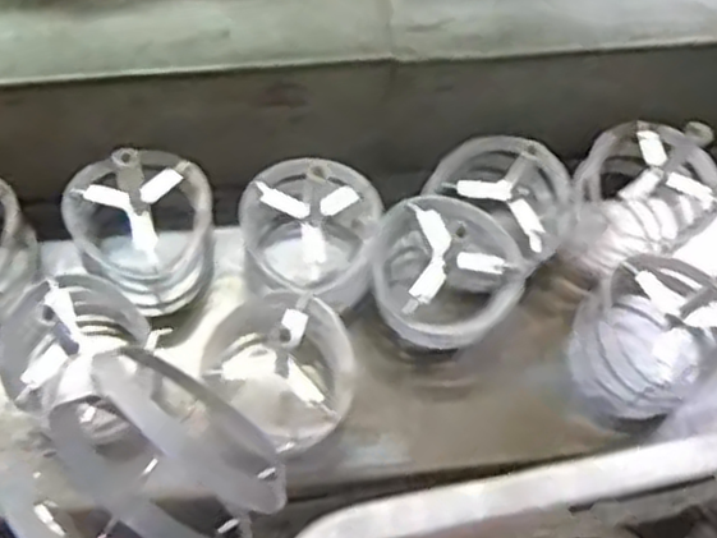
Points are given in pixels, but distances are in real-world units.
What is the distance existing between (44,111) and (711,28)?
1.820 ft

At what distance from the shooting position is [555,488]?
2.206 feet

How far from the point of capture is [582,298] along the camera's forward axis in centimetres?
88.6

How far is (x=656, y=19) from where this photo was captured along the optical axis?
0.774 meters

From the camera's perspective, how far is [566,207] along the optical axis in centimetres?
82.8

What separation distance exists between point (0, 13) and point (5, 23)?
1.1 centimetres

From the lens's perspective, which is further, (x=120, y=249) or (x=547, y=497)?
(x=120, y=249)

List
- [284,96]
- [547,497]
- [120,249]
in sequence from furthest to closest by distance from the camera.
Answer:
1. [120,249]
2. [284,96]
3. [547,497]

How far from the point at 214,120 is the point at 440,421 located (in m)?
0.324

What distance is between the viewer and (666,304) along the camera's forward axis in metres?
0.781

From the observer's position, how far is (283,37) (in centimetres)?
70.6

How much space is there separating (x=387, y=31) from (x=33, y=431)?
0.440 meters

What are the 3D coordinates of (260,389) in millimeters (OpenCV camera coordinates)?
(-91, 109, 859)

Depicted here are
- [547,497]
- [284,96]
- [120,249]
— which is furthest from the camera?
[120,249]

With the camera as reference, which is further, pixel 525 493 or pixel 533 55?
pixel 533 55

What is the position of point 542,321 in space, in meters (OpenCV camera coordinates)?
(0.168, 0.047, 0.873)

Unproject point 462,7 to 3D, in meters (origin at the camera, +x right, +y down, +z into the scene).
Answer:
(0.084, -0.214, 0.749)

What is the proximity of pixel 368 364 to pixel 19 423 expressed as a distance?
300mm

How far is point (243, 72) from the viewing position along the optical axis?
2.308 feet

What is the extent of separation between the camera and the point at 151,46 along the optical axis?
2.248 feet

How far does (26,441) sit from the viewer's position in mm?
766

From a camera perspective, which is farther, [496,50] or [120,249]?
[120,249]

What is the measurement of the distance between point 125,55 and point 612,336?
0.492 meters
